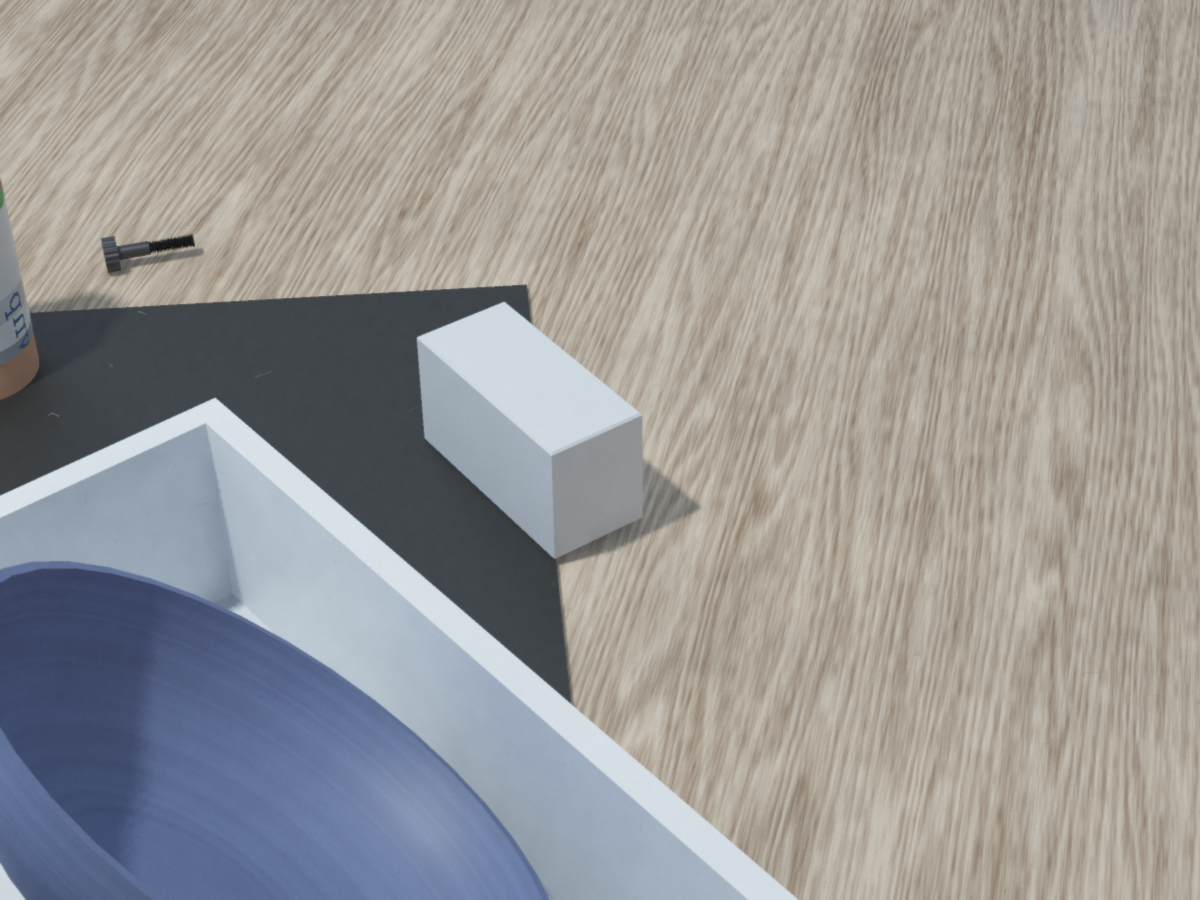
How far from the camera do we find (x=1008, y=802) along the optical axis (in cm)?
65.3

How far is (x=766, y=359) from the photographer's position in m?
0.832

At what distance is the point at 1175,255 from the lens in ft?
2.908

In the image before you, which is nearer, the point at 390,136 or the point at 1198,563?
the point at 1198,563

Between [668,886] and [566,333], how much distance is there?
1.092 feet

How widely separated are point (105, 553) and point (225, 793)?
11.6 cm

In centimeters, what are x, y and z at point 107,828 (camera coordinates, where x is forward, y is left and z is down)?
(55.0, 12.5, 9.6)

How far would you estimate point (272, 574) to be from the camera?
27.00 inches

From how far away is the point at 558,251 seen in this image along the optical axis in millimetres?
894

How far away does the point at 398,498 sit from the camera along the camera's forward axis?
2.510ft

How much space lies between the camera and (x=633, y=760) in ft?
1.844

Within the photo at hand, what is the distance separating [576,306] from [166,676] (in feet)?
1.026

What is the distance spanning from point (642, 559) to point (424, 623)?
0.485 ft

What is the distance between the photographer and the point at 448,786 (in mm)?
604

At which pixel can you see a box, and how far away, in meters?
(531, 428), 0.720 meters

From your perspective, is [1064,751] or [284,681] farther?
[1064,751]

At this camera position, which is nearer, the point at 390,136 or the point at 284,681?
the point at 284,681

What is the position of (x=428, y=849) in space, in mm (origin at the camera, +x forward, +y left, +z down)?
(597, 47, 110)
